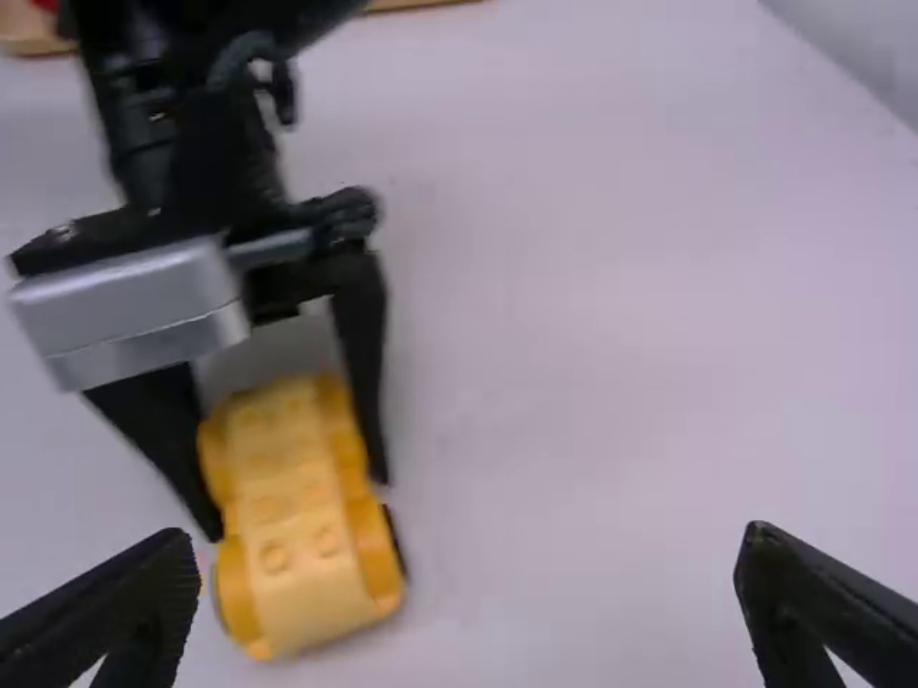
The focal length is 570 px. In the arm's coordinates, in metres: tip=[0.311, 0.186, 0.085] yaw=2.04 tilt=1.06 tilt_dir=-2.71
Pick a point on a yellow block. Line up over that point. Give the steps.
Yellow block: at (307, 569)
Spot straight below the gripper: (445, 649)
Error right in the image ~ -0.045 m
Error up in the image ~ 0.018 m
Image right, in the arm's axes = (cos(yaw), sin(yaw)) = (cos(2.04), sin(2.04)) = (-0.452, 0.892)
Image up, in the arm's axes = (-sin(yaw), cos(yaw)) = (-0.892, -0.452)
Move = error right * image right + error up * image up = -0.045 * (-0.452, 0.892) + 0.018 * (-0.892, -0.452) = (0.004, -0.048) m
Goal = tip + move = (0.311, 0.186) + (0.004, -0.048) = (0.315, 0.138) m
Length of the move = sqrt(0.004**2 + (-0.048)**2) = 0.048 m
Already lined up (within 0.02 m)? 0.048 >= 0.02, so no
